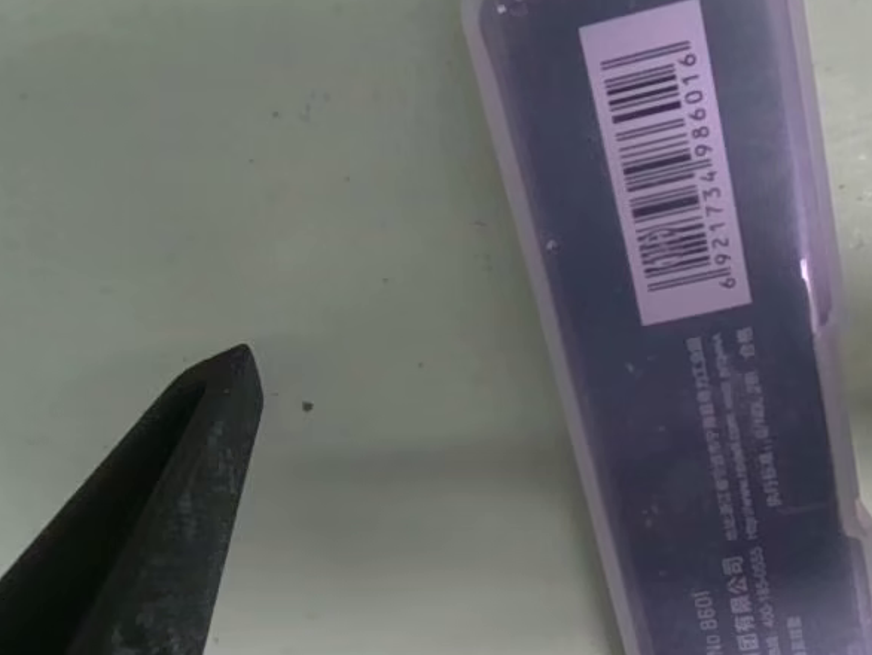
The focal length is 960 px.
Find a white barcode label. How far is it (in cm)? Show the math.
Position in the image: (649, 61)
Edges: (638, 13), (702, 313)
Size in pixels = sqrt((702 - 638)^2 + (313 - 13)^2) = 307 px
Real size ≈ 3.4 cm
Distance = focal length * real size / size in pixels = 960 * 3.4 / 307 = 10.6 cm
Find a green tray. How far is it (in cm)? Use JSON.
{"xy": [40, 136], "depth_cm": 12.2}
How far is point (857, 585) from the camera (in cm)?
12.7
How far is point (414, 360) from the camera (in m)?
0.13
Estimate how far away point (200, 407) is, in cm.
10.6
